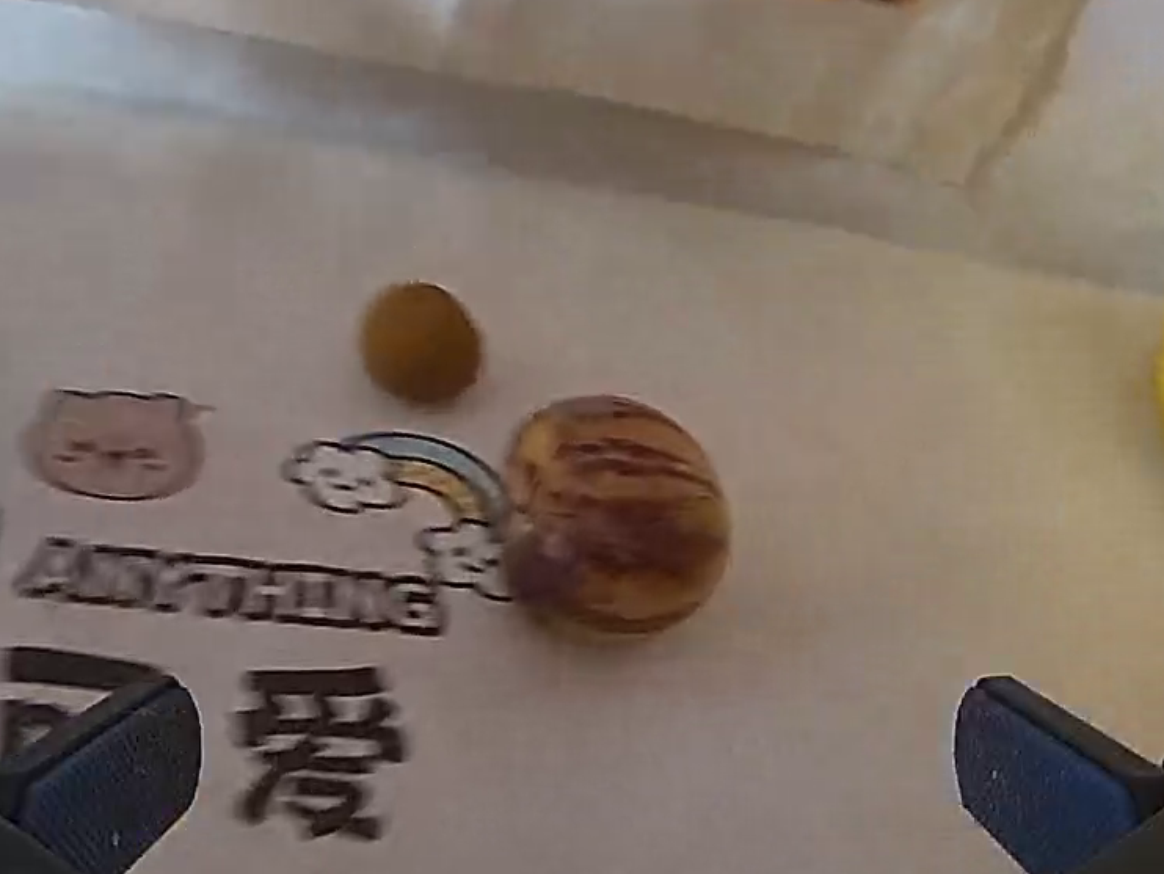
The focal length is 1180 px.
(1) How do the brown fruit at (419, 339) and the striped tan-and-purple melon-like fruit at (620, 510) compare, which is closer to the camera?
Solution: striped tan-and-purple melon-like fruit
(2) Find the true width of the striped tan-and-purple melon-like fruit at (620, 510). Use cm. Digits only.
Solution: 4.4
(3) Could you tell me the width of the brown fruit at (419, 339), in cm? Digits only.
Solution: 2.9
